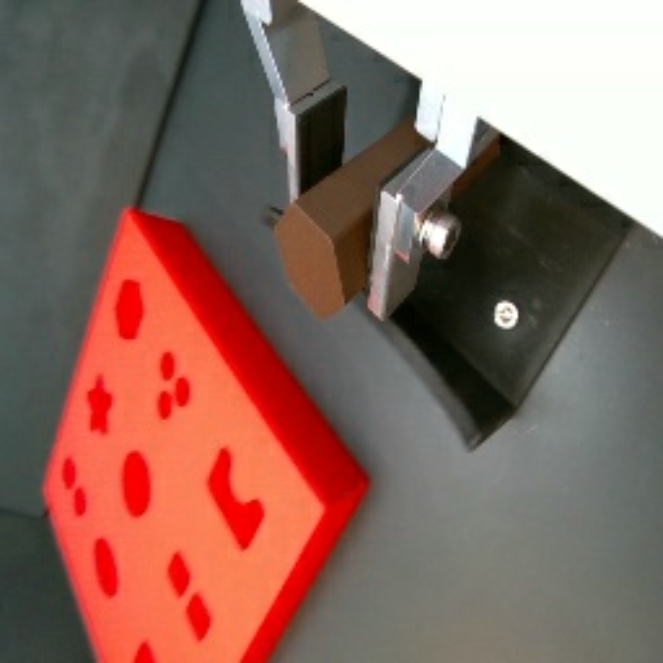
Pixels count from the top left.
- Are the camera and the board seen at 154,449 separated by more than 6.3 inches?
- Yes
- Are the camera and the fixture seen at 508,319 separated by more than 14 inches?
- No
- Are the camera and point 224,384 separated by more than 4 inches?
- Yes
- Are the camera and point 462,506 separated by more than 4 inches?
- Yes
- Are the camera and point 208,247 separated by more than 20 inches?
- No
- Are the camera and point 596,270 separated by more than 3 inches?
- Yes
